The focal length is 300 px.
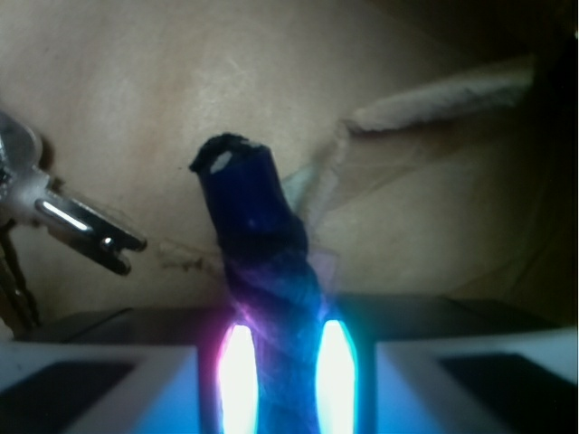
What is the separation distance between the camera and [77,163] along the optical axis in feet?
0.200

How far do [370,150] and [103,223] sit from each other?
0.059m

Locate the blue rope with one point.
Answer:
[258,226]

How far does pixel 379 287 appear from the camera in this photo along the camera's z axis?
68mm

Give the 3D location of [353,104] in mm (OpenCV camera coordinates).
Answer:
(17, -25, 63)

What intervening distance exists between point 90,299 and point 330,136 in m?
0.064

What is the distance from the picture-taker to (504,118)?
63 millimetres

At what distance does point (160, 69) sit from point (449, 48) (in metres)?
0.062

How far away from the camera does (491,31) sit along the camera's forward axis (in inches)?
2.37

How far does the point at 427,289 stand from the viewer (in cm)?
6.8

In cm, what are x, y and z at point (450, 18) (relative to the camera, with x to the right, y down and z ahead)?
(3.8, -4.4, 6.0)

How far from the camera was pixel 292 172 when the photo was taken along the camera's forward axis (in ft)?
0.213

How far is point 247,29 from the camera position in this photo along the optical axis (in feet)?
0.200

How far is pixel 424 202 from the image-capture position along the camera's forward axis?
0.066 m

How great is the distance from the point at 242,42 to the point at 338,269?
53mm
